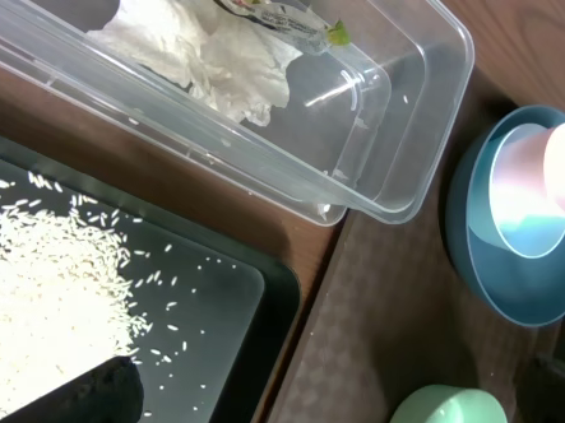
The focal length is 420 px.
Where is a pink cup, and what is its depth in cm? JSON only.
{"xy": [547, 179], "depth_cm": 31.1}
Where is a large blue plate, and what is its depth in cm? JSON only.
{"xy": [531, 288], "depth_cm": 41.2}
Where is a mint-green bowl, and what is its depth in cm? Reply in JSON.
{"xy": [448, 421], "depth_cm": 36.2}
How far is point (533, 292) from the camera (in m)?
0.411
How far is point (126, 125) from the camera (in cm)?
25.3
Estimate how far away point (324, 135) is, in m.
0.317
